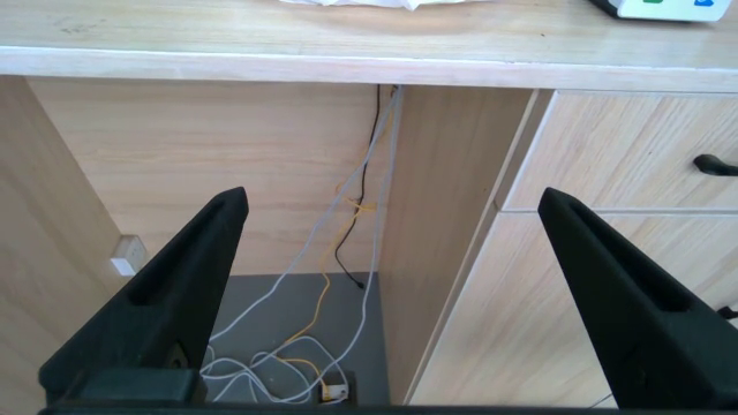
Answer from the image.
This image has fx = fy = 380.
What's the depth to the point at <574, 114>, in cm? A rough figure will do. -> roughly 28 centimeters
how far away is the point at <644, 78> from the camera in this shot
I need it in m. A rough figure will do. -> roughly 0.26 meters
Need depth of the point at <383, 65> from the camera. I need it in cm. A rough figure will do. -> roughly 24 centimeters
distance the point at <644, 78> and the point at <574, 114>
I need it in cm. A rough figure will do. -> roughly 5 centimeters
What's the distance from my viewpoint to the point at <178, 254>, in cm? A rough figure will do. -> roughly 10 centimeters
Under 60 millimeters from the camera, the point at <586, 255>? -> nope
